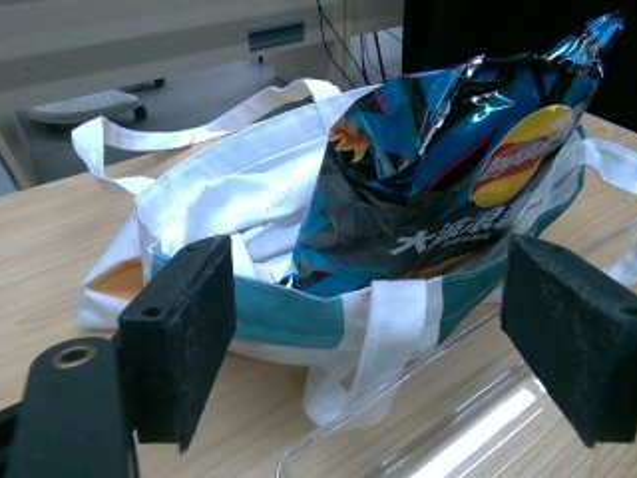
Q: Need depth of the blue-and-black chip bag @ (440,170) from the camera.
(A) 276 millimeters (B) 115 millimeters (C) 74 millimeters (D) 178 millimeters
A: (D)
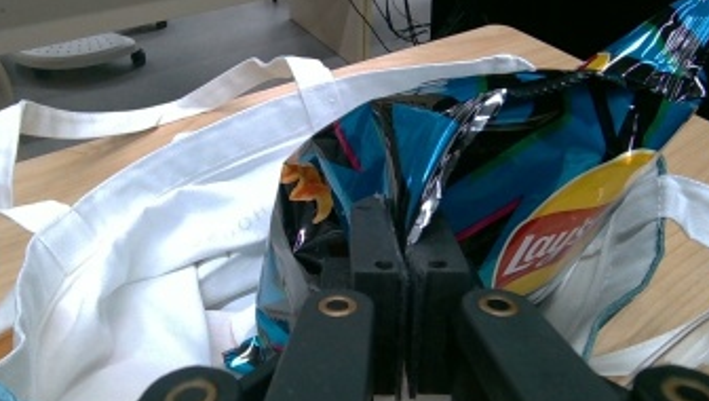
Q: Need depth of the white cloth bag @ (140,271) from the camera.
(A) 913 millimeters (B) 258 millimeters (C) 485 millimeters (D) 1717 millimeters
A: (B)
